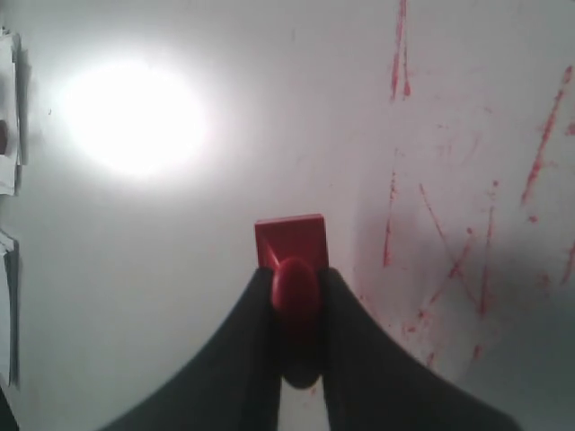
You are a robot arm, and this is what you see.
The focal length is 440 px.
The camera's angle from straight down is 45 degrees.
